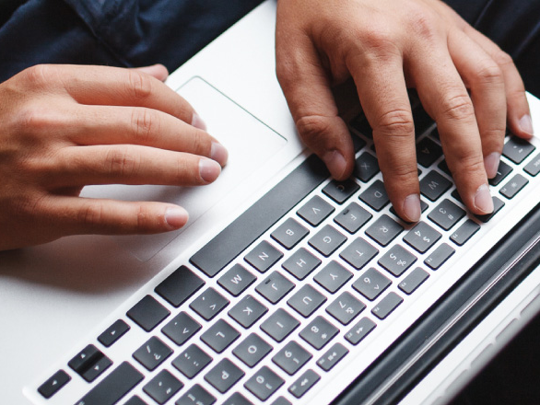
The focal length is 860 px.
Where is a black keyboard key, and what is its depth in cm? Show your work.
Location: (260, 216)
Opposite edges: (199, 268), (324, 163)
Size in pixels = √((324 - 199)² + (268 - 163)²) = 163 px
Physical size ≈ 8.8 cm
Depth = focal length · physical size / size in pixels = 860 · 8.8 / 163 = 46.4 cm
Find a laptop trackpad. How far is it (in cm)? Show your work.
Location: (203, 200)
Opposite edges: (122, 246), (252, 116)
Size in pixels = √((252 - 122)² + (246 - 116)²) = 184 px
Physical size ≈ 10.4 cm
Depth = focal length · physical size / size in pixels = 860 · 10.4 / 184 = 48.6 cm
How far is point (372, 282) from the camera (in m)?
0.446
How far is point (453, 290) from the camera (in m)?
0.447
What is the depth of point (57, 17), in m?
0.542
